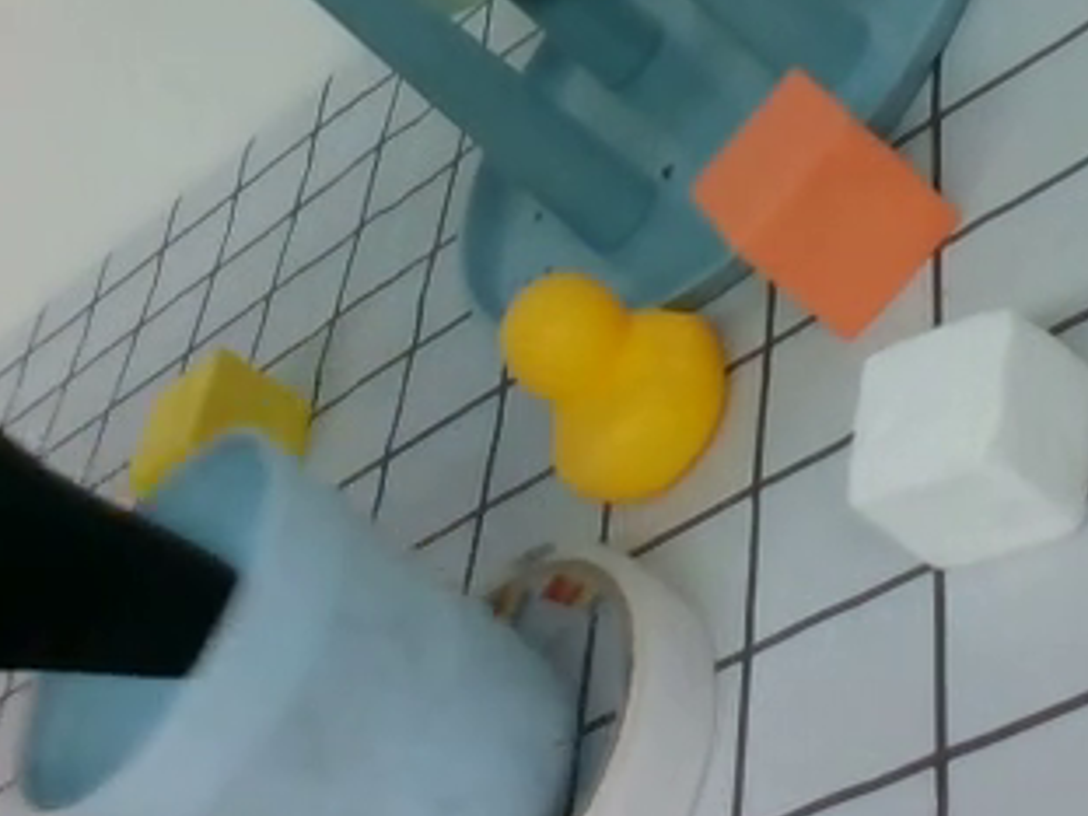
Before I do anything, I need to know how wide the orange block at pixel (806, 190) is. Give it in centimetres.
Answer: 4.2 cm
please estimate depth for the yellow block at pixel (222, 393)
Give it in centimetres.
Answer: 55.0 cm
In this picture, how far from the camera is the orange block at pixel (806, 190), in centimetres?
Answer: 38.4 cm
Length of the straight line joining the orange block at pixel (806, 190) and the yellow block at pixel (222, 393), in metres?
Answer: 0.222 m
